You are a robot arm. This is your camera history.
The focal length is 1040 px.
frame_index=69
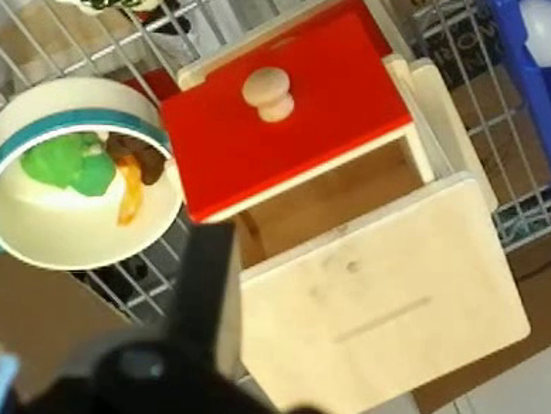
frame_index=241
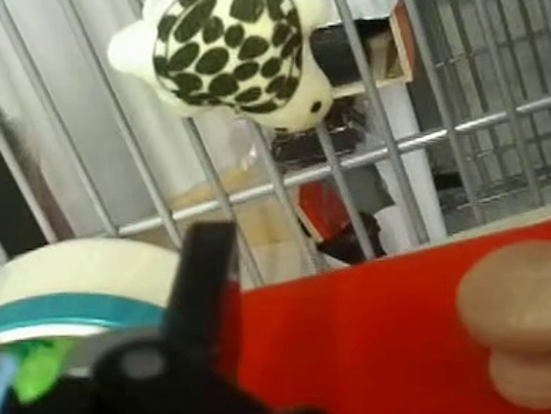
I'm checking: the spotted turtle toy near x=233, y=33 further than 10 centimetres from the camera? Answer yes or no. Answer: Yes.
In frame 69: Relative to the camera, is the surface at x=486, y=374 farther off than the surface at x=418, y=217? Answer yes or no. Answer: Yes.
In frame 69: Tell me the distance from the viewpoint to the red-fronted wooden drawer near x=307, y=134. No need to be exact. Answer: 49 centimetres.
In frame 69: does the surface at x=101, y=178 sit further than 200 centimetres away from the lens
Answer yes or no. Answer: No.
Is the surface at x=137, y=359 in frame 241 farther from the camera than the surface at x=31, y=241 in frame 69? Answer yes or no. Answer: No.
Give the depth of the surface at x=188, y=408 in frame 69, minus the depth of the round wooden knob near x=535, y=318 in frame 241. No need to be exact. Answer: -5 centimetres.
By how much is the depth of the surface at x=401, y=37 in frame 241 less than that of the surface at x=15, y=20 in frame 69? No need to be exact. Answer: 39 centimetres.
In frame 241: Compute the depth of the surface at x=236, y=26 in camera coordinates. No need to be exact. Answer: 29 centimetres.
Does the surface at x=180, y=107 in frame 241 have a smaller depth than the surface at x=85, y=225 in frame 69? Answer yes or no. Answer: Yes.
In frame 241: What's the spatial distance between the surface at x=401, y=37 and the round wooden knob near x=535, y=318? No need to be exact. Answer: 55 centimetres.
